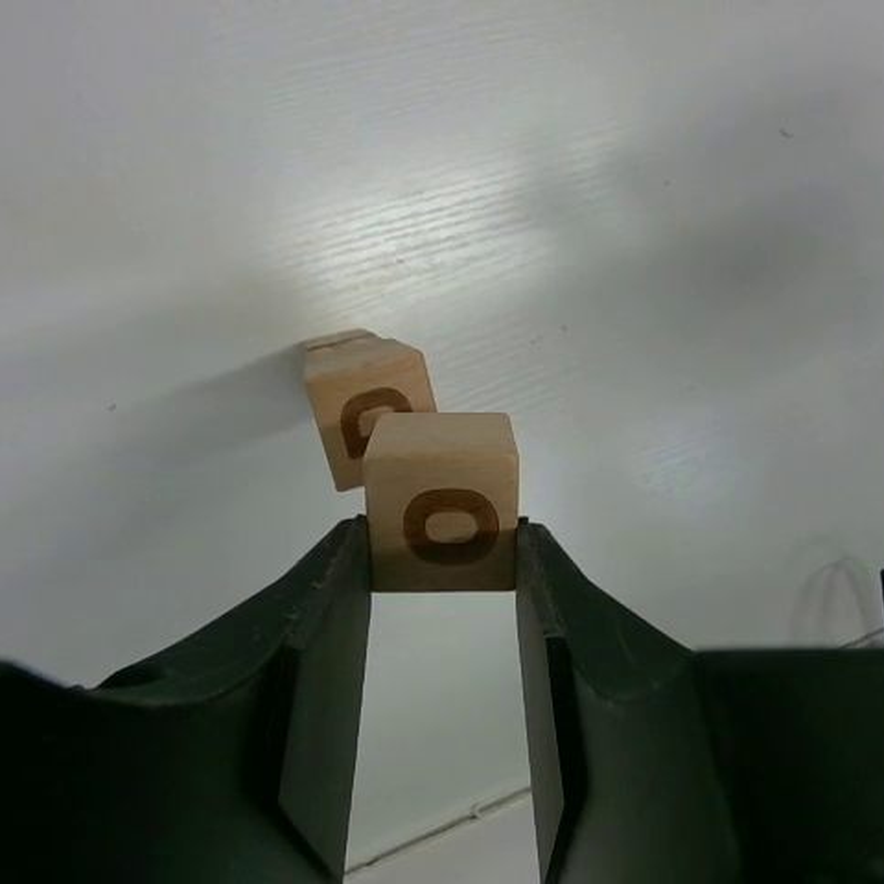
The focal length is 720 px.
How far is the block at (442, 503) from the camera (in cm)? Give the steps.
Physical size ≈ 3.6 cm
Edges: (442, 413), (442, 590)
Apparent size = 590 - 413 = 177 px
Depth = focal length * physical size / apparent size = 720 * 3.6 / 177 = 14.6 cm
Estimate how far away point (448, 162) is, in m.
0.34
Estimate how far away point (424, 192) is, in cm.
34.3
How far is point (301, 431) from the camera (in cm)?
35.0
